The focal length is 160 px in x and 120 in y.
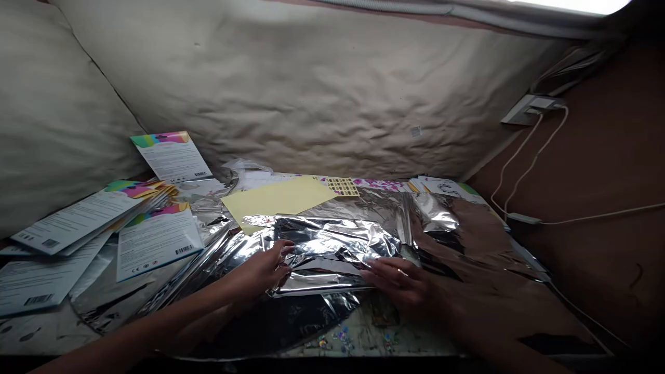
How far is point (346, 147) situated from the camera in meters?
0.56

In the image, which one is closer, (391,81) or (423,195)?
(391,81)

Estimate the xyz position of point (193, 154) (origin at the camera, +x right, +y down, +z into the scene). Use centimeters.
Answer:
(-43.5, -14.3, 53.5)

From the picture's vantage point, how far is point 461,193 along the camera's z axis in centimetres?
58.5

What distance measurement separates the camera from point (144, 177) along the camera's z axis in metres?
0.53

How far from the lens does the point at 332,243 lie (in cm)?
41.1

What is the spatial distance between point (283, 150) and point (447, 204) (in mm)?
606

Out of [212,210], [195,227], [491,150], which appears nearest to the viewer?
[195,227]

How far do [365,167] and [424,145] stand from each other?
0.21 meters

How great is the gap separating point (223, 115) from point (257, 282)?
56.3cm

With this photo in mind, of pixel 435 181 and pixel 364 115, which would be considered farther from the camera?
pixel 435 181

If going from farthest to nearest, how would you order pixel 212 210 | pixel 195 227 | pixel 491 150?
pixel 491 150
pixel 212 210
pixel 195 227

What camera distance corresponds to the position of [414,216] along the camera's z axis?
0.51 metres

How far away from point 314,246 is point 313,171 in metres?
0.37

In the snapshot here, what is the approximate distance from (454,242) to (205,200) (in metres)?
0.73

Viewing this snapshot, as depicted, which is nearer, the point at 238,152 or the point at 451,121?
the point at 451,121

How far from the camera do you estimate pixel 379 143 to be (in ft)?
1.80

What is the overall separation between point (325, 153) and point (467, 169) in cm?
59.2

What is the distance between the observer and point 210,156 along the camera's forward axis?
0.59m

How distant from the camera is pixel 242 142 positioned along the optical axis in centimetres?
55.8

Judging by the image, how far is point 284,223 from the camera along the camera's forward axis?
43.2cm

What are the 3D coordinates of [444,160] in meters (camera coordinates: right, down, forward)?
(0.454, -0.135, 0.618)

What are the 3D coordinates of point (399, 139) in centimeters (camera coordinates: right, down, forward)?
(24.5, -20.5, 53.3)
